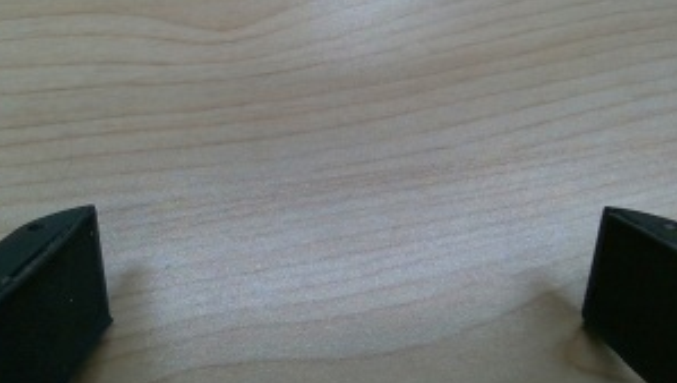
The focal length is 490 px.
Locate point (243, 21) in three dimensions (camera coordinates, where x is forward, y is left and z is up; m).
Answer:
(0.132, 0.026, 0.046)

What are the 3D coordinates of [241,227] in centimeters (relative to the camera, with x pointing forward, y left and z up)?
(10.6, 2.1, -0.8)

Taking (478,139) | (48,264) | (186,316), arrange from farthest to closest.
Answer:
1. (478,139)
2. (186,316)
3. (48,264)

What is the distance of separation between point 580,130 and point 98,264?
0.111 metres

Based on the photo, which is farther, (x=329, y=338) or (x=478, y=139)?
(x=478, y=139)

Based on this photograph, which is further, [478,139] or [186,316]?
[478,139]

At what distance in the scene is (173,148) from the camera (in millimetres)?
114

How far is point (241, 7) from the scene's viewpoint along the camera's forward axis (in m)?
0.134

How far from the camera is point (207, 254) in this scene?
0.103 metres

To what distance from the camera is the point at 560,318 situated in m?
0.102

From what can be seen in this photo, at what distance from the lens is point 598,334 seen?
0.319ft

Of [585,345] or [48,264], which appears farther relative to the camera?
[585,345]

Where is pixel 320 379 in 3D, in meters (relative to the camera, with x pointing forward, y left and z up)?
(0.093, 0.004, -0.036)

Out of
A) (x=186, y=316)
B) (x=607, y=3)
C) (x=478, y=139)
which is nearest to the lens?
(x=186, y=316)

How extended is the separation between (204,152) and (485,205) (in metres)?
0.065

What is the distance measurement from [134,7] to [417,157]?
0.087 metres

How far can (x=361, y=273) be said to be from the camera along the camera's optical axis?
0.103 m

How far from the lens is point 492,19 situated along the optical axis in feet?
0.451

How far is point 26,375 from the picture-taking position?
0.062 m

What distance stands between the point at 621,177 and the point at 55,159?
0.132 meters

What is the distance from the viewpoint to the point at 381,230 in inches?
4.26

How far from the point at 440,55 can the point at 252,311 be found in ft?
0.266

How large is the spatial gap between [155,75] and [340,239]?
0.063m
